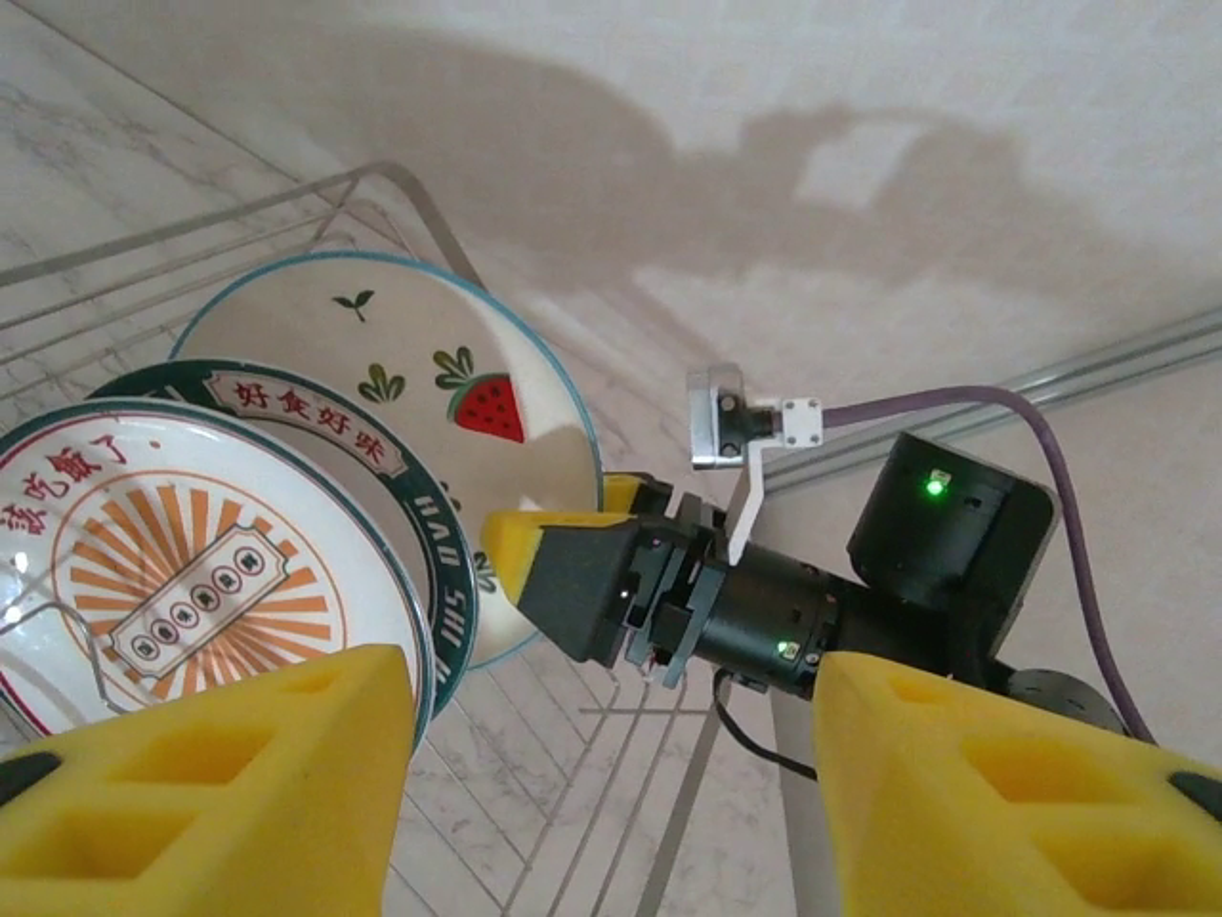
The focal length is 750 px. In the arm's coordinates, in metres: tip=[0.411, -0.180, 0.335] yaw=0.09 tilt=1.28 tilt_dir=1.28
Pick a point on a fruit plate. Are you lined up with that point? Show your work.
Fruit plate: pixel (392, 333)
Spot straight below the gripper: left of the image
Error right in the image ~ 0.050 m
Error up in the image ~ 0.187 m
Image right, in the arm's axes = (cos(yaw), sin(yaw)) = (cos(0.09), sin(0.09)) = (0.996, 0.090)
Image up, in the arm's axes = (-sin(yaw), cos(yaw)) = (-0.090, 0.996)
Move = error right * image right + error up * image up = 0.050 * (0.996, 0.090) + 0.187 * (-0.090, 0.996) = (0.033, 0.191) m
New position = tip + move = (0.411, -0.180) + (0.033, 0.191) = (0.444, 0.011) m
Distance to move = sqrt(0.033**2 + 0.191**2) = 0.194 m
Lined up (within 0.02 m)? 0.194 >= 0.02, so no
